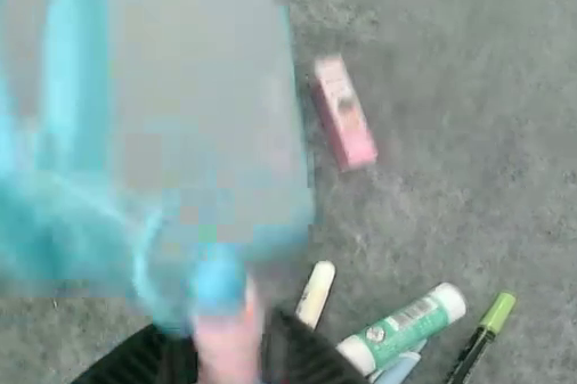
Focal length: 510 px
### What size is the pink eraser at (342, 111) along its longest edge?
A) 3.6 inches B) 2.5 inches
B)

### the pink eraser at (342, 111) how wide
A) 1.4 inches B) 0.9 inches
B)

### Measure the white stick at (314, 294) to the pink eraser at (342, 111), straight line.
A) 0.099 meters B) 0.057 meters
A)

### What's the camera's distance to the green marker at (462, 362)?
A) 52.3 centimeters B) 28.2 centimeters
B)

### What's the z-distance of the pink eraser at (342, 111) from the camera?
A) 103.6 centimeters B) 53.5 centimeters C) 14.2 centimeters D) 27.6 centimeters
D)

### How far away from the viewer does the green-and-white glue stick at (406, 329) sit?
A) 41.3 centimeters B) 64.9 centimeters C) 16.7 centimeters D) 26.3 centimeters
D)

